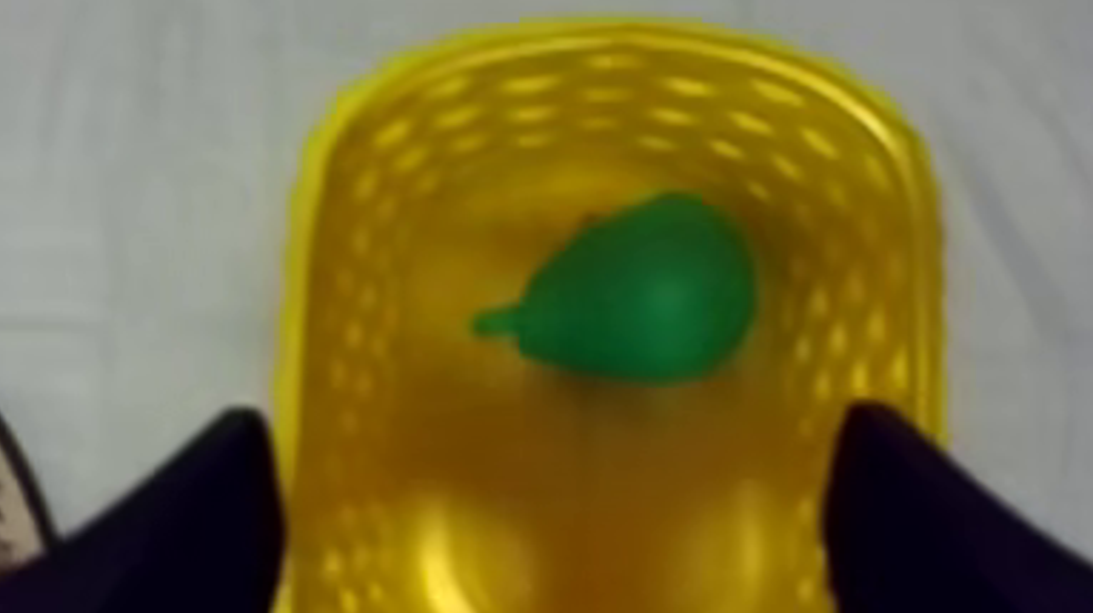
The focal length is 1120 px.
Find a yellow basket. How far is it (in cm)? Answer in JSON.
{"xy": [555, 571], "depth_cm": 36.3}
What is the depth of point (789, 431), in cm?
37.6
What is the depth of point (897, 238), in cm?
30.8
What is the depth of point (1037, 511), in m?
0.378
